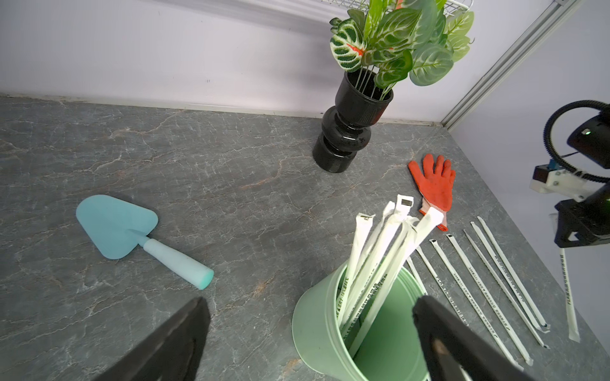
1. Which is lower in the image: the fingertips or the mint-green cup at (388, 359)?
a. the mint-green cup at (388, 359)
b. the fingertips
a.
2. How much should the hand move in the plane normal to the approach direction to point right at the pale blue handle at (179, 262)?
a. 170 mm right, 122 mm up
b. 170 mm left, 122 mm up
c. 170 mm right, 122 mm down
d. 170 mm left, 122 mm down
d.
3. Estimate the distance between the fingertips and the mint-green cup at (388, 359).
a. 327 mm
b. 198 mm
b.
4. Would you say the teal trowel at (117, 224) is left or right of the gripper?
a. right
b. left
b.
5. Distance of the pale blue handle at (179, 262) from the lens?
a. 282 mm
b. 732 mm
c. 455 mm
a.
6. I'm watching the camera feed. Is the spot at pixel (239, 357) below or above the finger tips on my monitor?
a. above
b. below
b.
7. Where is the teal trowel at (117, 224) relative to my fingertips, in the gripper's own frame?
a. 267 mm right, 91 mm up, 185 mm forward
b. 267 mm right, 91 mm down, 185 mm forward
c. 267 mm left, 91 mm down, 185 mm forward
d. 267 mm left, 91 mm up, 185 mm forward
c.
